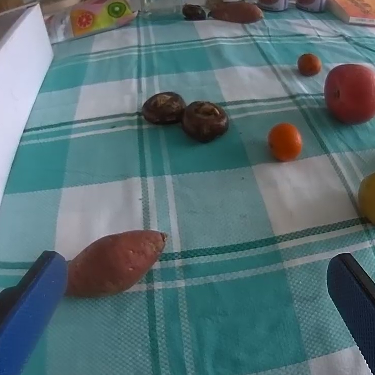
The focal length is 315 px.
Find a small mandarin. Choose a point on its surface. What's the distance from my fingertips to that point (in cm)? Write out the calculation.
Where the fingertips would meet: pixel (194, 246), depth: about 13.1 cm
Small mandarin: pixel (285, 142), depth: about 27.5 cm
Forward = object depth - fingertip depth = 27.5 - 13.1 = 14.4 cm
Right of the fingertips: about 8.1 cm
Down from the fingertips: about -5.5 cm
Distance = sqrt(forward^2 + right^2 + down^2) = sqrt(14.4^2 + 8.1^2 + (-5.5)^2) = 17.4 cm
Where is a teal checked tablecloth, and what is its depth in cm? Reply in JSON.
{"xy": [199, 311], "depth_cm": 19.9}
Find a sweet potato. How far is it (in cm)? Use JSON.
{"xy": [116, 262], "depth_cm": 19.1}
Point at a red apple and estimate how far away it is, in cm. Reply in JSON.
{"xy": [353, 93], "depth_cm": 28.8}
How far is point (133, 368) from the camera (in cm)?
17.2
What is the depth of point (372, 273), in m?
0.205
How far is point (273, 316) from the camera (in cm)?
19.3
